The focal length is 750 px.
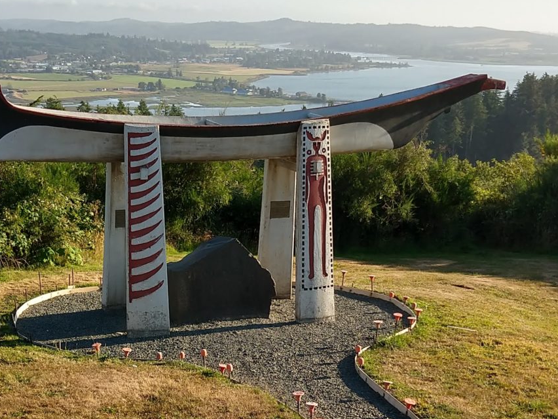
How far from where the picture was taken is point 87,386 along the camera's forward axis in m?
11.4

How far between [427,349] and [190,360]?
4511 millimetres

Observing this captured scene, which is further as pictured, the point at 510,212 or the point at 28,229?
the point at 510,212

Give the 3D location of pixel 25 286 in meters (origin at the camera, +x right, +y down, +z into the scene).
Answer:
(-6.02, 1.82, 17.24)

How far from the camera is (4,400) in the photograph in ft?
34.8

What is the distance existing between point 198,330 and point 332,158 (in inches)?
519

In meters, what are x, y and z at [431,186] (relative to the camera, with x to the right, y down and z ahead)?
(5.57, -0.75, 28.34)

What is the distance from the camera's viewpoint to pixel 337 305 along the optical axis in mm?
16604

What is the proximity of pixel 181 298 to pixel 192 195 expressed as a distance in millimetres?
11279

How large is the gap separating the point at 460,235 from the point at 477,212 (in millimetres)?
1043

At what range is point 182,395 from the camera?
11267 mm

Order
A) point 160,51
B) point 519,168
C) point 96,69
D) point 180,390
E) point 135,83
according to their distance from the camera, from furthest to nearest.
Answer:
point 160,51 > point 96,69 > point 135,83 > point 519,168 > point 180,390

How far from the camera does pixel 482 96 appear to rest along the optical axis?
62570 millimetres

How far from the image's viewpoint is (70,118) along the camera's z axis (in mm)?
13601

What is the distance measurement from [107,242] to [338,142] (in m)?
5.26

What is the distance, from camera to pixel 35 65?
201 ft

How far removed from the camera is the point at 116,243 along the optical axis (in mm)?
15117

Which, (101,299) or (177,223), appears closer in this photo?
(101,299)

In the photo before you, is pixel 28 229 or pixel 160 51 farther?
pixel 160 51

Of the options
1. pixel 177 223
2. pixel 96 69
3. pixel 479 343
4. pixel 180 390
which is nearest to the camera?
pixel 180 390

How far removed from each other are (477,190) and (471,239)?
5.89ft

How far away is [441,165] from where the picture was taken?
29009 mm

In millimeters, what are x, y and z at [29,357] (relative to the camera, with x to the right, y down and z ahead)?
(-4376, 2569, 12572)
